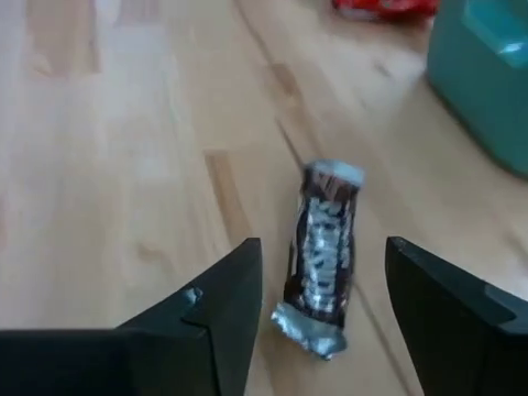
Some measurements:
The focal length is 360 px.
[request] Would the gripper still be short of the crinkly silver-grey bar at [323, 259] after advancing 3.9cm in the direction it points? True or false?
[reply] false
